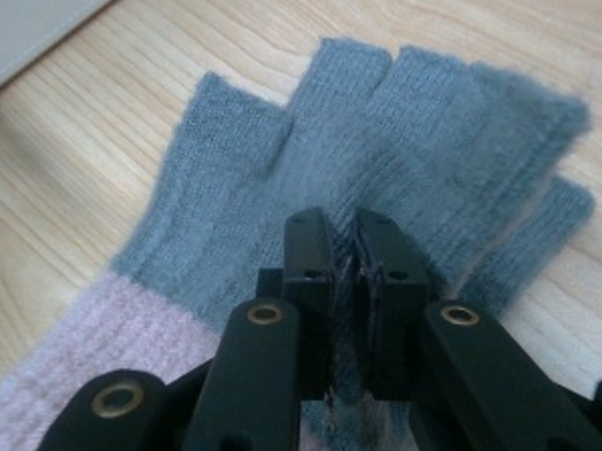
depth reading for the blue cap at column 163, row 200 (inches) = no blue cap in this image
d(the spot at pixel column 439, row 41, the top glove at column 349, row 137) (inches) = 4
